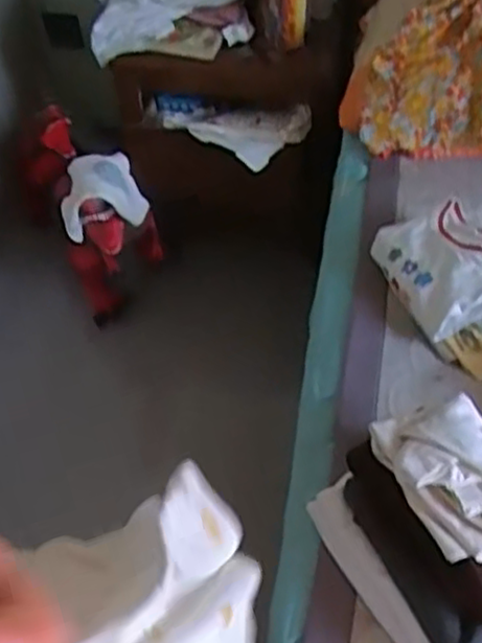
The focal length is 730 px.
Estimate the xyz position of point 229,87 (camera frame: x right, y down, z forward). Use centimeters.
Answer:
(-2.2, -44.8, 144.7)

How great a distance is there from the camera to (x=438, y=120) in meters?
1.182

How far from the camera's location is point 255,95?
1463mm

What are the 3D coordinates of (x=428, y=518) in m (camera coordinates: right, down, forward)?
(0.179, 0.188, 0.685)

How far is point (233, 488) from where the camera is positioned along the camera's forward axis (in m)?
2.008

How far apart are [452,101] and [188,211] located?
568 millimetres

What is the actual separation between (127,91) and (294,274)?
517 mm

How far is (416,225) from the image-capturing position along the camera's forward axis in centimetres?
103.9

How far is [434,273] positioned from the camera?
0.982 metres

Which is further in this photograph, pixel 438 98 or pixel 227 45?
pixel 227 45

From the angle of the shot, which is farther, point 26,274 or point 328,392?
point 26,274

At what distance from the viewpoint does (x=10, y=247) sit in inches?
66.01

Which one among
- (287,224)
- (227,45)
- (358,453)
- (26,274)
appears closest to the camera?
(358,453)

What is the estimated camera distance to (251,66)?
4.659 ft

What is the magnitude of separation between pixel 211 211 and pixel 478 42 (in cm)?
58.5

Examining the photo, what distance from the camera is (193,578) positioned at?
14.51 inches

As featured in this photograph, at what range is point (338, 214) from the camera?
3.854 ft

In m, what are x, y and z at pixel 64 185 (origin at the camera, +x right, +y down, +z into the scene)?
(-0.361, -0.276, 1.534)

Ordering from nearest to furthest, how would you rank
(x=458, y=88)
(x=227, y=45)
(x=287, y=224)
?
(x=458, y=88), (x=227, y=45), (x=287, y=224)

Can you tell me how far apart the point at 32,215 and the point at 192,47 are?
1.657 ft

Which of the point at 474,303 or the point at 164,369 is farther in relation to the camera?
the point at 164,369

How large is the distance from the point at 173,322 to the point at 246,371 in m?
0.236

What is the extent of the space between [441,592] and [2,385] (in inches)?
55.30
